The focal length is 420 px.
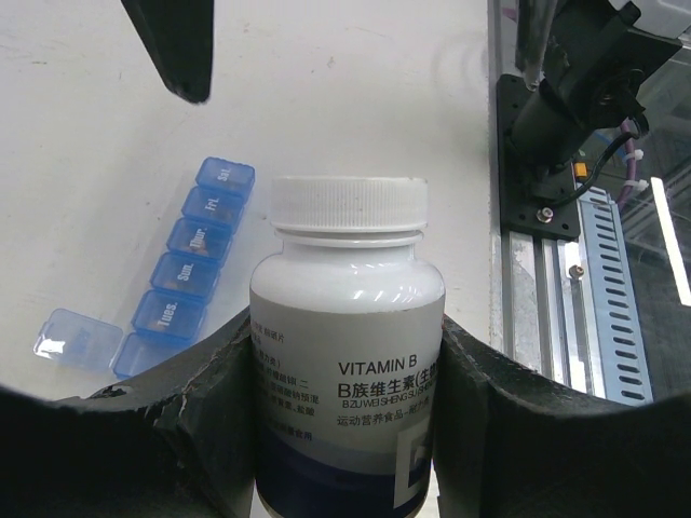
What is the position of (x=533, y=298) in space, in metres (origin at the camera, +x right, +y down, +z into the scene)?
(0.149, 0.028, 0.335)

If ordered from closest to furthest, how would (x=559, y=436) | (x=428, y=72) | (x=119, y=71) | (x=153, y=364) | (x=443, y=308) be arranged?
(x=559, y=436)
(x=443, y=308)
(x=153, y=364)
(x=119, y=71)
(x=428, y=72)

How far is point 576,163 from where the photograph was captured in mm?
403

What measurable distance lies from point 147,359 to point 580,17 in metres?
0.36

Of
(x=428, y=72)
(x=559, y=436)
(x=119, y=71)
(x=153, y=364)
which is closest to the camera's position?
(x=559, y=436)

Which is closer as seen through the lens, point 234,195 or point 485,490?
point 485,490

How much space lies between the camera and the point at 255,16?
17.36 inches

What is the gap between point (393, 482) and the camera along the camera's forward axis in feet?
0.33

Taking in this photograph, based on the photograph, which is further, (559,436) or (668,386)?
(668,386)

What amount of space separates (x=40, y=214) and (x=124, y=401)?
0.31 meters

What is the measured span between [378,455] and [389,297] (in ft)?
0.12

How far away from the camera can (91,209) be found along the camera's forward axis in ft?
1.02

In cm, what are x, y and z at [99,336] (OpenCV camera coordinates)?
(-14.3, 4.2, 24.4)

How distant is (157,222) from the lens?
313 millimetres

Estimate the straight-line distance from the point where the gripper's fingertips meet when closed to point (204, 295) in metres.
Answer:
0.15

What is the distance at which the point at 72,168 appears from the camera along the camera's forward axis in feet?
1.06

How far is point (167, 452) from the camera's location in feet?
0.21

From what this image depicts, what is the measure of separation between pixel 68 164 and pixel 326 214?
32.1cm

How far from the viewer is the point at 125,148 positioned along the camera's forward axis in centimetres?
33.9

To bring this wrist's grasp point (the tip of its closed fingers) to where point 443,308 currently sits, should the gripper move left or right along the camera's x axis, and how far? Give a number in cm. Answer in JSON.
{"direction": "right", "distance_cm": 2.4}

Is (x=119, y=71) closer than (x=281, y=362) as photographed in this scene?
No

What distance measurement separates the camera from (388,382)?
0.304 ft

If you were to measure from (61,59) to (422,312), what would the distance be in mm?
433

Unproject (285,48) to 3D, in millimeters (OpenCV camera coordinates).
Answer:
(-61, -217, 425)

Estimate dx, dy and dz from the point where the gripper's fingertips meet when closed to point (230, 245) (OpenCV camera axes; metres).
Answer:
(-0.082, -0.031, 0.150)

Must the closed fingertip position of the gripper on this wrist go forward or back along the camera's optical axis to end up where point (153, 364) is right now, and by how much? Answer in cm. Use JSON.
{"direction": "forward", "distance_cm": 9.8}

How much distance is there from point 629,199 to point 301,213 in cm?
42.3
